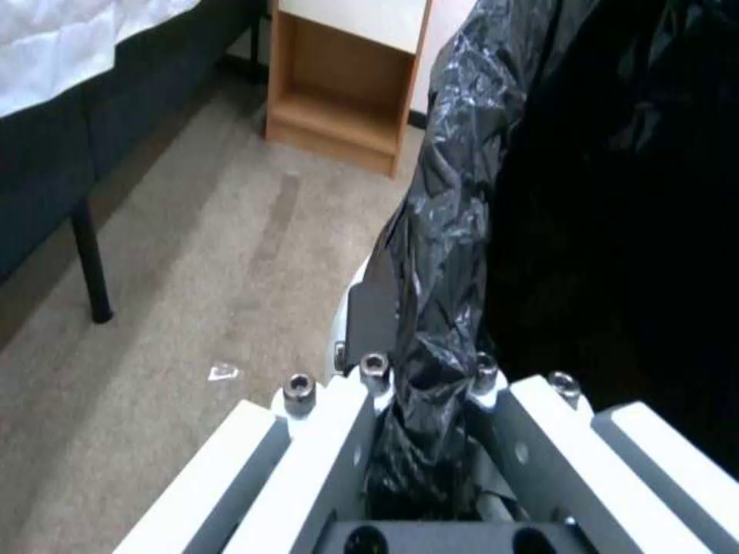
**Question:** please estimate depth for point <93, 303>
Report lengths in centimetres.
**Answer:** 57.7 centimetres

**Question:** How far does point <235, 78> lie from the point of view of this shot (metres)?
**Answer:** 1.335 metres

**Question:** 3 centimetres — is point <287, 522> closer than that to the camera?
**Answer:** no

